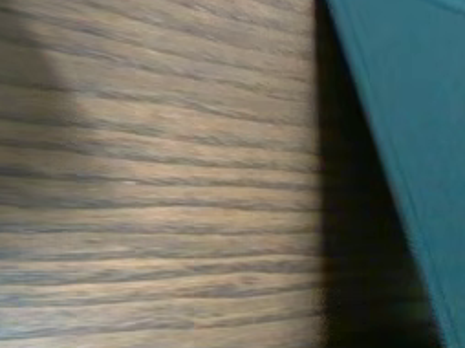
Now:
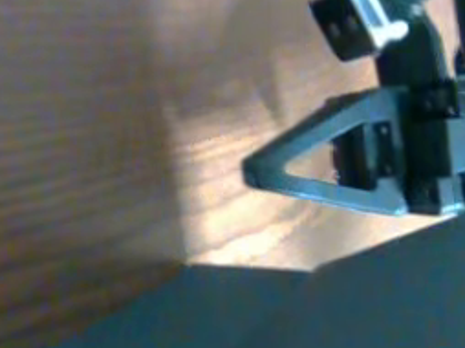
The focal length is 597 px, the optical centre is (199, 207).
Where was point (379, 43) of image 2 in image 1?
out of view
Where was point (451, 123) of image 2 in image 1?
out of view
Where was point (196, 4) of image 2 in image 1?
out of view
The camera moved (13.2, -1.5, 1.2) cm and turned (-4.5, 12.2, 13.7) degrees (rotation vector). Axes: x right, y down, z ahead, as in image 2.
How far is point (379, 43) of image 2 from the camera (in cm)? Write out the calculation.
Same point in image 1: out of view, so can't triangulate
Depth by eye ≈ 31.4 cm
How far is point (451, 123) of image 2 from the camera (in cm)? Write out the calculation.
Same point in image 1: out of view, so can't triangulate
Depth by eye ≈ 29.0 cm
